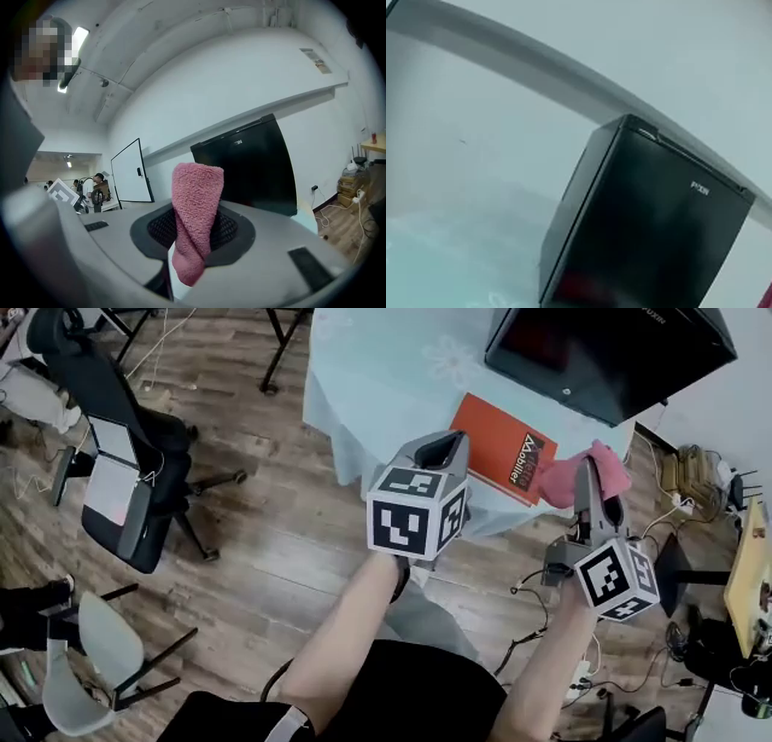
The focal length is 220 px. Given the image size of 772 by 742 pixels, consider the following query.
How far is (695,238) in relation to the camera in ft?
1.370

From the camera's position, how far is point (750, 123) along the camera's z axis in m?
1.009

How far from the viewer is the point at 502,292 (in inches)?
16.81

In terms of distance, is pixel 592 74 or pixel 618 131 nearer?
pixel 618 131

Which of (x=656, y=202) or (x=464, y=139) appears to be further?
(x=464, y=139)

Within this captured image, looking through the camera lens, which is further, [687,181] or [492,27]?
[492,27]

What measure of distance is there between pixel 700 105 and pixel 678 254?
791 millimetres

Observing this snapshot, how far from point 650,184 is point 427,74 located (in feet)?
3.371

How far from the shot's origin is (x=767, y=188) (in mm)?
1041

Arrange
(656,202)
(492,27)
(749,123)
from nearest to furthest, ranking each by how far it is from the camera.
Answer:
(656,202)
(492,27)
(749,123)

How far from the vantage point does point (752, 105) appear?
3.318ft

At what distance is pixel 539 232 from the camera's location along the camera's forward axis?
34.44 inches

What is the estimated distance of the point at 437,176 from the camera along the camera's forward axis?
0.906m

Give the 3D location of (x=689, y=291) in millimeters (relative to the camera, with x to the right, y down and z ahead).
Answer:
(262, 326, 422)

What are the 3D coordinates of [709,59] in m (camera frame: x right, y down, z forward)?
(0.610, -0.490, 0.961)

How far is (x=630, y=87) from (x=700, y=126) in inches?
15.19

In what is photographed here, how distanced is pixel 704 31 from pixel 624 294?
3.918 feet

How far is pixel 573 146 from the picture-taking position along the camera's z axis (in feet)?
3.244

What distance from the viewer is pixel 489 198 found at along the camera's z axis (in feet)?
3.067

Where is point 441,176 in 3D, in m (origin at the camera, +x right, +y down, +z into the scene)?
(-0.597, 0.077, 0.908)

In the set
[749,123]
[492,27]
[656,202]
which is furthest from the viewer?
[749,123]

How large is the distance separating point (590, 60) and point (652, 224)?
0.699 meters

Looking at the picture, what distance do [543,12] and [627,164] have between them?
767 mm
